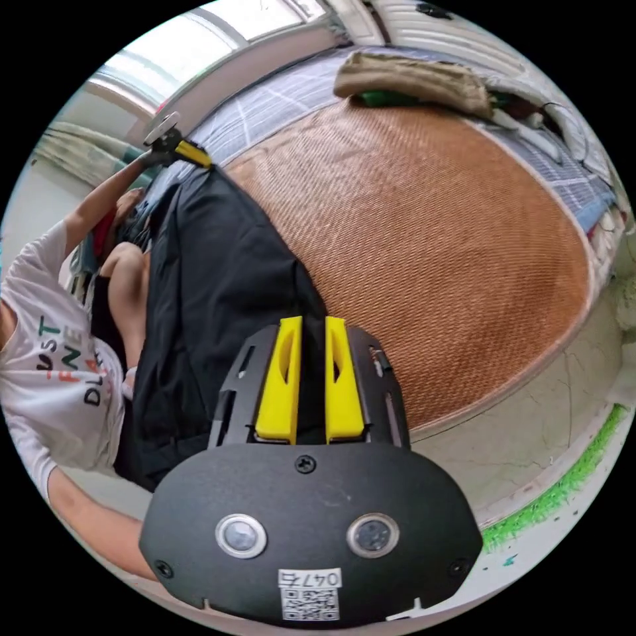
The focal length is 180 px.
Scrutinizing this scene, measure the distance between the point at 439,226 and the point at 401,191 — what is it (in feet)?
0.24

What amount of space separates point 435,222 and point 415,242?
0.149ft

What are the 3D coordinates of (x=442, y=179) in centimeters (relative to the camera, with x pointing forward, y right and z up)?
(18.3, 17.9, 20.5)

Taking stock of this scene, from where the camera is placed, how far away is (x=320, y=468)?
0.04 metres

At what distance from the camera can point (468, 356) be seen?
153 millimetres

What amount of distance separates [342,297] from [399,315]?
6.3cm

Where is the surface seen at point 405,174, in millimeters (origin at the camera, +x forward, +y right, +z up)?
(202, 128, 214)

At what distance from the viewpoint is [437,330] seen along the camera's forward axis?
6.51 inches

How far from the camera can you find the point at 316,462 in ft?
0.15

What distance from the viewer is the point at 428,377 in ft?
0.53

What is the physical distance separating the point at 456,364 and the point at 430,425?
0.230 feet

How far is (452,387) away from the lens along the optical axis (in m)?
0.15

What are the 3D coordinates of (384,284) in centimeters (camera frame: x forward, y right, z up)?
(18.6, 7.0, 3.9)

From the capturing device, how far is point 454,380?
0.15 meters

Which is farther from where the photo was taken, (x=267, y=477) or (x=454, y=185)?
(x=454, y=185)

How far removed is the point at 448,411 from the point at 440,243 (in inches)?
7.37

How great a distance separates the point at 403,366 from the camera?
6.67 inches

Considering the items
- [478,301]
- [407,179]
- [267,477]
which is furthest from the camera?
[407,179]

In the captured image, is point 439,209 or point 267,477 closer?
point 267,477

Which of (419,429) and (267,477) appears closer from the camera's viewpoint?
(267,477)

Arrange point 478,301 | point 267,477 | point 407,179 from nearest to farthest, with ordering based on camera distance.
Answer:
1. point 267,477
2. point 478,301
3. point 407,179

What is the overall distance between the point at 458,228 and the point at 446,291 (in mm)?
87

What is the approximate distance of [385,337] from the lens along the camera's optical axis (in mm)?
179
